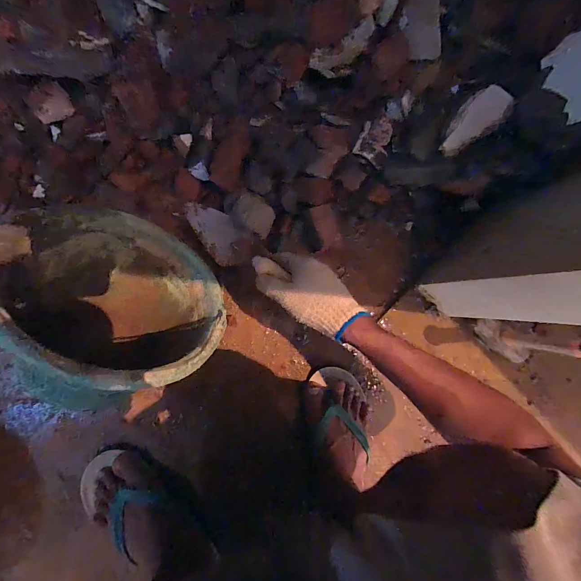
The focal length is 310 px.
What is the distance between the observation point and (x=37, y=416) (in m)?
0.480

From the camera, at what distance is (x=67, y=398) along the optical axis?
1.601 ft

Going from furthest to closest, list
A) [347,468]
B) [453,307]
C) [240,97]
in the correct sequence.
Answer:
[453,307] → [347,468] → [240,97]

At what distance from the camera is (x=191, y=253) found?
0.481 metres

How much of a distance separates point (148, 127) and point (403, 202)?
0.463m

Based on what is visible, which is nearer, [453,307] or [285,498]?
[285,498]

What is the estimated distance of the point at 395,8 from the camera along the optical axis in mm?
439

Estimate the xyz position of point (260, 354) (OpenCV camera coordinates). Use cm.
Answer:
(-5.6, 11.6, 55.4)

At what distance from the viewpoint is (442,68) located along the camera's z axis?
47.7cm

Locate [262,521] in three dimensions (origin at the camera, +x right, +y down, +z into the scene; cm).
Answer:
(-4.4, 35.7, 48.0)

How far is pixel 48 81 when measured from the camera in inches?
16.77

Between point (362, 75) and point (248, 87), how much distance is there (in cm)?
18.0

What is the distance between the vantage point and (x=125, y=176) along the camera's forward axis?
498 mm

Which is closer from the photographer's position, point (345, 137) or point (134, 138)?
point (134, 138)

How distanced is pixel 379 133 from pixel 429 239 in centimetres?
21.5

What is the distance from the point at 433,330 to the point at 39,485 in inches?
28.98

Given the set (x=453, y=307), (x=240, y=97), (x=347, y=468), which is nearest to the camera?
(x=240, y=97)

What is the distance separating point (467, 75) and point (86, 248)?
0.614 metres

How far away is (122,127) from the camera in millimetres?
465

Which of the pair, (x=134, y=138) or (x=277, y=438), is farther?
(x=277, y=438)

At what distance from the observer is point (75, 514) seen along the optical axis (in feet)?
1.527

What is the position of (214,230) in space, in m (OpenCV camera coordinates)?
(-0.128, -0.099, 0.510)

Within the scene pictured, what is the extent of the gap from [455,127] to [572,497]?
49.7cm
